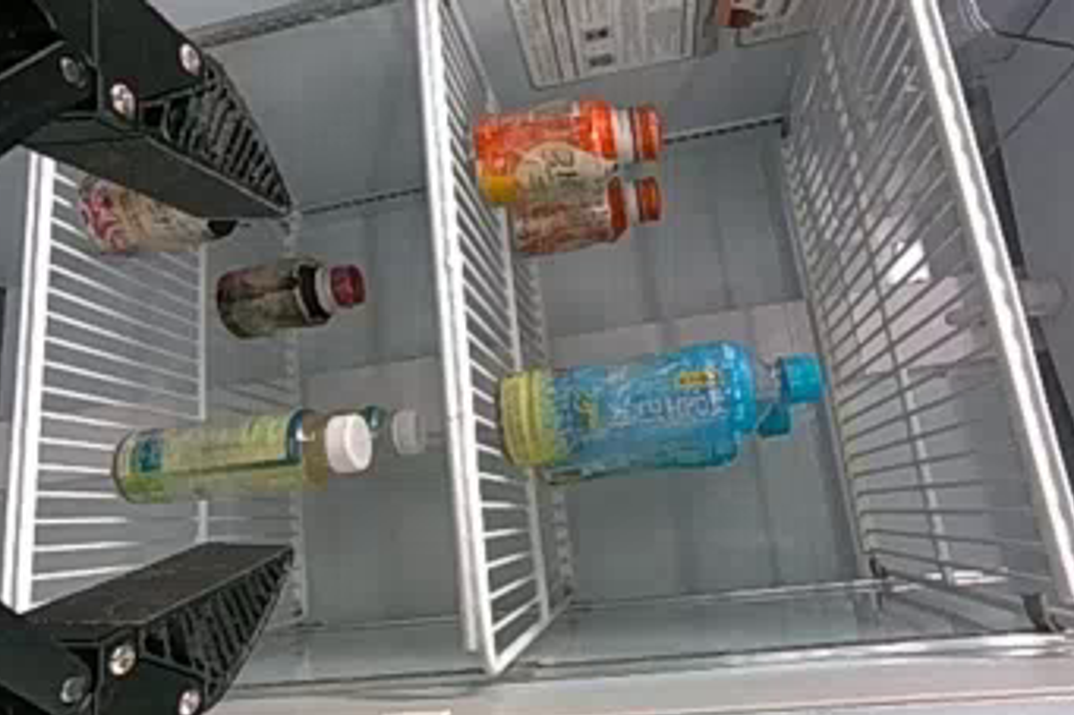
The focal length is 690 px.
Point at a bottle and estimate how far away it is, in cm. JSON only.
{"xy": [656, 414], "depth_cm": 42.8}
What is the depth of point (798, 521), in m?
0.666
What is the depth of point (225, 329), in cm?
65.9
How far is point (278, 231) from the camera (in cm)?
78.3
